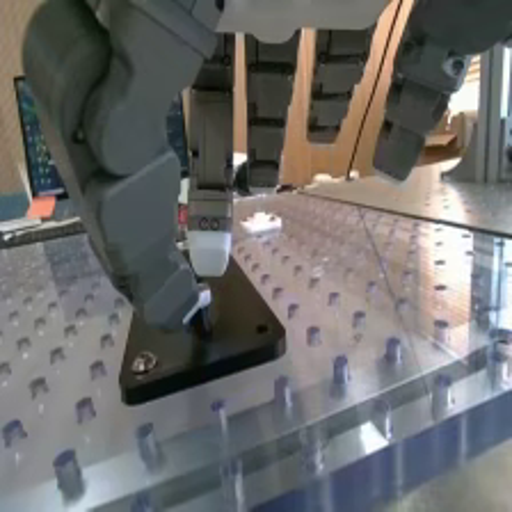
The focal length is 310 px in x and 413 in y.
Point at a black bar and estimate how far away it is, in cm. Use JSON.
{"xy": [234, 332], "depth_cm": 14.1}
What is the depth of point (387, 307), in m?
0.157
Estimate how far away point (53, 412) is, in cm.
12.3
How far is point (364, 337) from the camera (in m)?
0.138
